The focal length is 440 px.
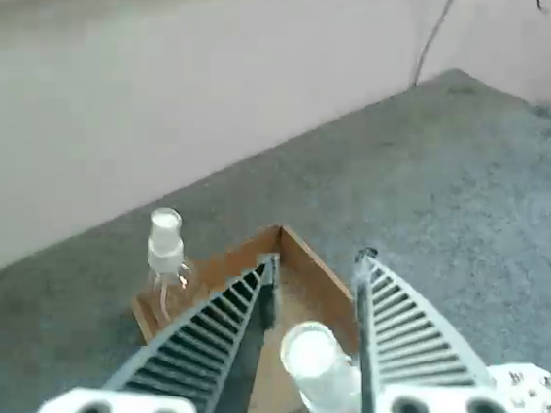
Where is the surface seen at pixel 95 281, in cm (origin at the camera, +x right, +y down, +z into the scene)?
(-17.7, 7.4, 44.0)

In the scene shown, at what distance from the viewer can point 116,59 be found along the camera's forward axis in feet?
1.425

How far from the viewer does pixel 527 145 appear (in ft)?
1.896

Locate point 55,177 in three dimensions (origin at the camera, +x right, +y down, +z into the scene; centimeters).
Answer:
(-22.3, -3.0, 45.5)

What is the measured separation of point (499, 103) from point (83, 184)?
0.598 metres

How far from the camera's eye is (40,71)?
40.2 centimetres

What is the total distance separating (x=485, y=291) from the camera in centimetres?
40.0

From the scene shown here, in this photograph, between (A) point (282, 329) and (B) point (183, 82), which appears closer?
(A) point (282, 329)

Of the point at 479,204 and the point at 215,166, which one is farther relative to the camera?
the point at 215,166

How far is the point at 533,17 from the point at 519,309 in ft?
2.243

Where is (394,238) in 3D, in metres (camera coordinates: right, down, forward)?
(0.125, 0.034, 0.460)

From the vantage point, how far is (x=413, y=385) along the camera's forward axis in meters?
0.082

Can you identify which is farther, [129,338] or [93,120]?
[93,120]

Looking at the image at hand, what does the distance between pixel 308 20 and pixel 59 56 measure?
0.946ft

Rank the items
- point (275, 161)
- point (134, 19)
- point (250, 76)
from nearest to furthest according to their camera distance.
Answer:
point (134, 19)
point (250, 76)
point (275, 161)

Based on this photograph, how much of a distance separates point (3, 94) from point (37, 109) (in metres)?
0.029

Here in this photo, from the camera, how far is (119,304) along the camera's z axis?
0.416 meters

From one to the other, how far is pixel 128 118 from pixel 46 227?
0.476 feet

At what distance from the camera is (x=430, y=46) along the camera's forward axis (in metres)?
0.692

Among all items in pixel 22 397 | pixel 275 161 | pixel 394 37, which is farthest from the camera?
pixel 394 37

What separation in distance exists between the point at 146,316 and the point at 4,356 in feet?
0.414

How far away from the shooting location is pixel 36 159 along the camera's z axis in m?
0.435

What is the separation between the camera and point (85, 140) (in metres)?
0.454
